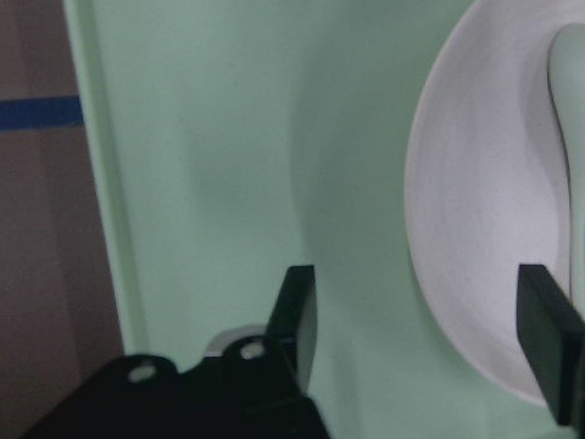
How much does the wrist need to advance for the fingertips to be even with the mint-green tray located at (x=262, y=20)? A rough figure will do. Roughly 4 centimetres.
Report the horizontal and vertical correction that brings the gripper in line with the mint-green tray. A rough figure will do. Left 5 centimetres, up 8 centimetres.
